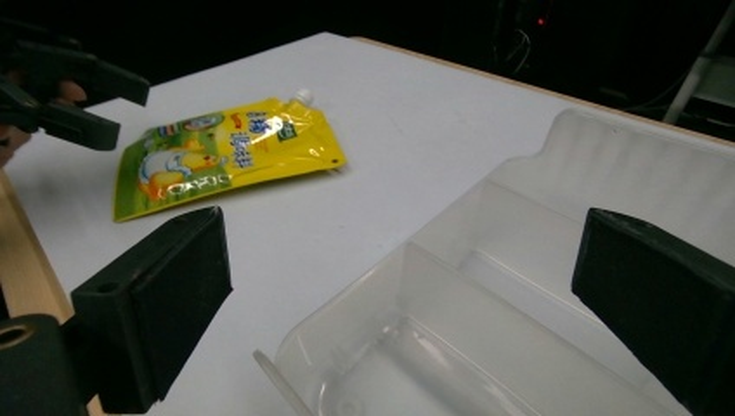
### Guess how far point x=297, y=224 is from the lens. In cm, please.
29.7

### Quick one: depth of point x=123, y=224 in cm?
30.3

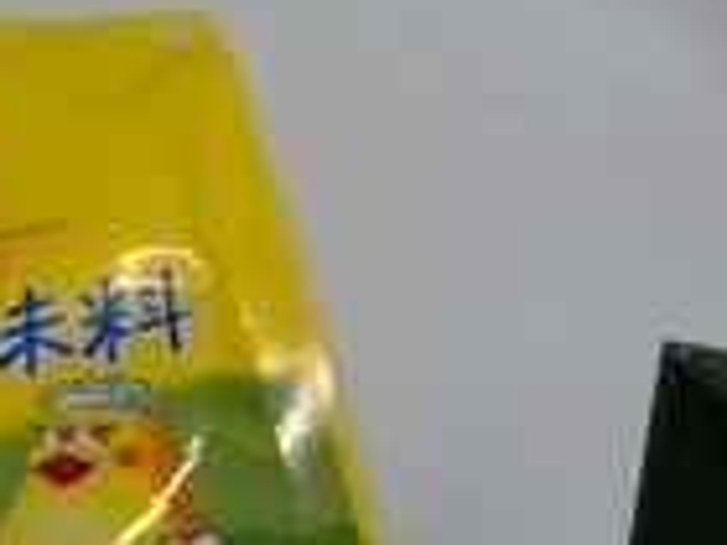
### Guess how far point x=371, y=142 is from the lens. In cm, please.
25.0

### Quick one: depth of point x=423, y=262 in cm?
22.9

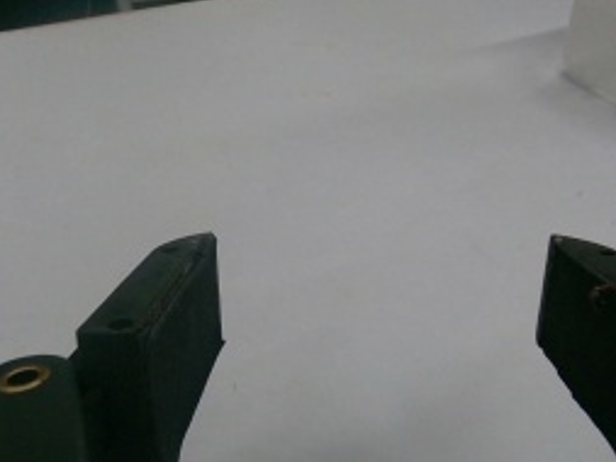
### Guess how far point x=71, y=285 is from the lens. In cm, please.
21.4

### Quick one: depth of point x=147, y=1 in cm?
157.2

